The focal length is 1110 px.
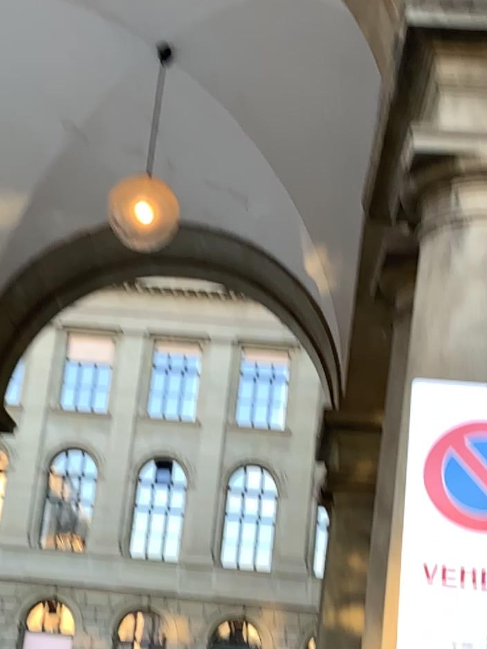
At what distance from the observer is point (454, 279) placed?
321 centimetres

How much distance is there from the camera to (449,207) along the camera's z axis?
330 centimetres

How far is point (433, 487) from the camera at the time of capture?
293 cm

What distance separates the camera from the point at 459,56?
3.43 m

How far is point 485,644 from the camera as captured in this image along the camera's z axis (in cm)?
276
